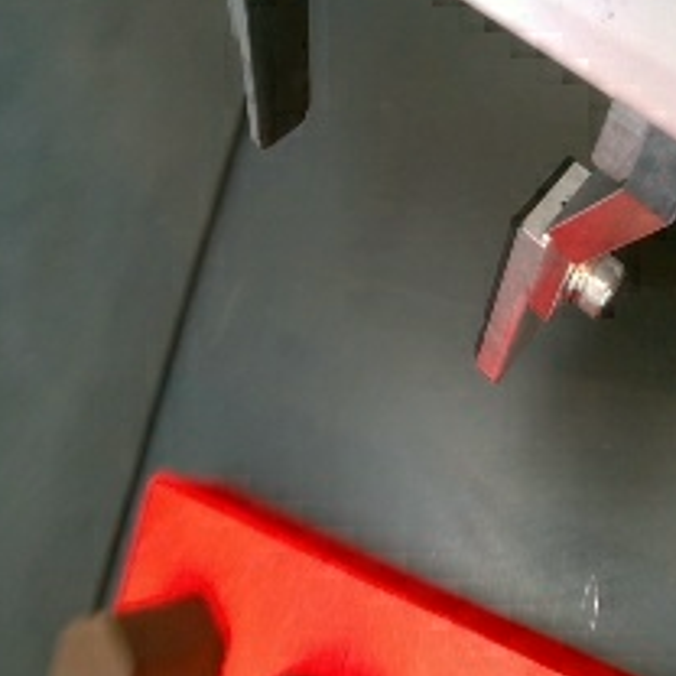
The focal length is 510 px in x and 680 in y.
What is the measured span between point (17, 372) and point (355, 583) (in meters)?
0.20

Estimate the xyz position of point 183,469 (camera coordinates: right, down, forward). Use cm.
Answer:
(-8.6, 5.5, 28.5)

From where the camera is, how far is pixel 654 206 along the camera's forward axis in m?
0.09

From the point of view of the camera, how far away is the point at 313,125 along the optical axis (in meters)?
0.30

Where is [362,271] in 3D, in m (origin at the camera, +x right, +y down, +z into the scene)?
(0.013, -0.026, 0.267)

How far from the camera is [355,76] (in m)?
0.29

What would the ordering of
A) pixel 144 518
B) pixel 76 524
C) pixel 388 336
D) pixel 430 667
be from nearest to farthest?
pixel 430 667
pixel 144 518
pixel 388 336
pixel 76 524

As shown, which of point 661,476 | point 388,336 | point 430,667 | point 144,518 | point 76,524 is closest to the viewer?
point 430,667

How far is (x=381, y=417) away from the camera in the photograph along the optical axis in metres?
0.25

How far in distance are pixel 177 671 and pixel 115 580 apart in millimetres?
131

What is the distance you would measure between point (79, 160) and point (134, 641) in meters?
0.20

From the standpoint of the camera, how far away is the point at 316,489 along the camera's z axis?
254 millimetres

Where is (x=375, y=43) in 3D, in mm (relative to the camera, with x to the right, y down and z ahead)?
(22, -129, 293)

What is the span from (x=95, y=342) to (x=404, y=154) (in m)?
0.18

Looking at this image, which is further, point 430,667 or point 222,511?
point 222,511

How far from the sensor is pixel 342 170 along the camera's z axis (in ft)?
0.93

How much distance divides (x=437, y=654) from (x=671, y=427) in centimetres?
11.8

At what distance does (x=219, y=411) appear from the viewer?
0.930 feet

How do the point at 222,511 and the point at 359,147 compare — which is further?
the point at 359,147

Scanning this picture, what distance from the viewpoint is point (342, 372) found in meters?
0.26

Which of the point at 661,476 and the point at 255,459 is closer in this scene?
the point at 661,476

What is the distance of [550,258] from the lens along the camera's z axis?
102mm

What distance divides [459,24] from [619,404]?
17.1cm
